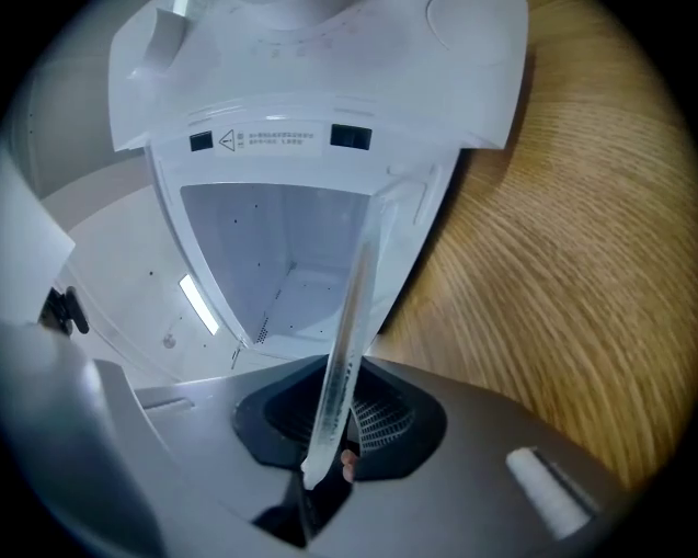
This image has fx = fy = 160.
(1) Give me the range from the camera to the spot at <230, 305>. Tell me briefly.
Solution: The camera is 7.7in from the spot at <230, 305>.
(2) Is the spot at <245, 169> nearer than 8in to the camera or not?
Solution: Yes.
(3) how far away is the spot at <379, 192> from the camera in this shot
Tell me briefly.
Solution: Its depth is about 3.7in.
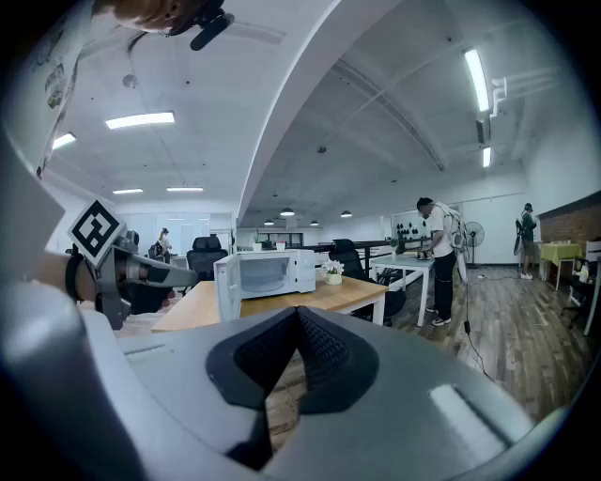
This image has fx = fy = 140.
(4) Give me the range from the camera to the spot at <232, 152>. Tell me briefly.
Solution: The camera is 115.6in from the spot at <232, 152>.
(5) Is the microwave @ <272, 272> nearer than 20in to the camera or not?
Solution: No.
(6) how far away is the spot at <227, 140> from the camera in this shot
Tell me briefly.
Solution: Its depth is about 100.1in.
